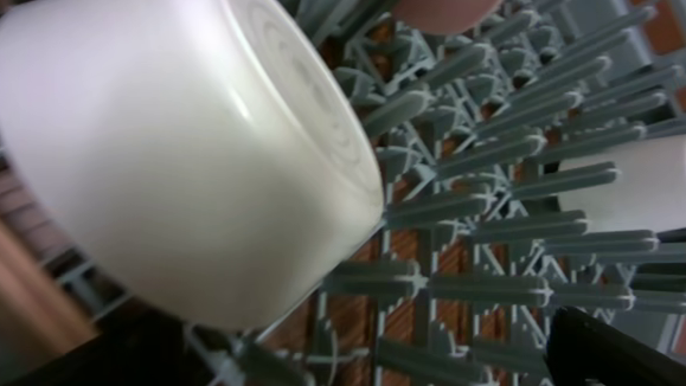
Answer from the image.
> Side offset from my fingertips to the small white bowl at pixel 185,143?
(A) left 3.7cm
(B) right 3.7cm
(A)
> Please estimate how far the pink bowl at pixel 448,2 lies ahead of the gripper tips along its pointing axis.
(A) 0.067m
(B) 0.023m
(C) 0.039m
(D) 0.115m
(D)
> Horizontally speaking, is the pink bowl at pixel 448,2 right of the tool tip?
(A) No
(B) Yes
(B)
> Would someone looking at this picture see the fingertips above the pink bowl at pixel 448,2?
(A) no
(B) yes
(A)
